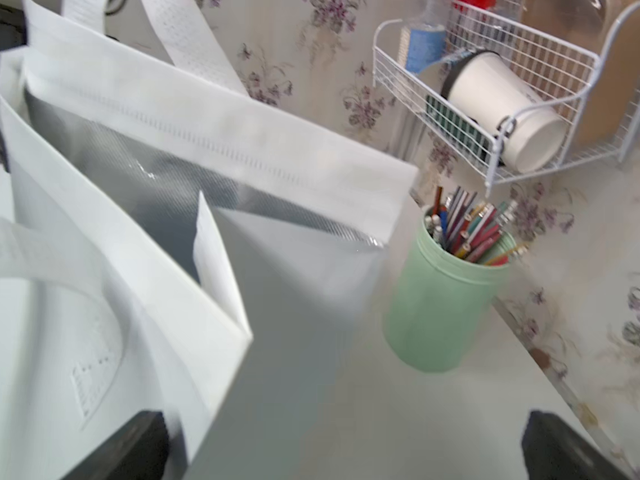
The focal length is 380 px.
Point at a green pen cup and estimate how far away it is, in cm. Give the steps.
Location: (446, 290)
Endpoints: (397, 284), (479, 321)
Size in the image = √((479 − 397)² + (321 − 284)²) = 90 px
True size ≈ 9.3 cm
Depth = focal length × true size / size in the image = 380 × 9.3 / 90 = 39.3 cm
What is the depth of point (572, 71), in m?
0.365
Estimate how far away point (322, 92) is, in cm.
72.7
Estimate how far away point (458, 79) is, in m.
0.417
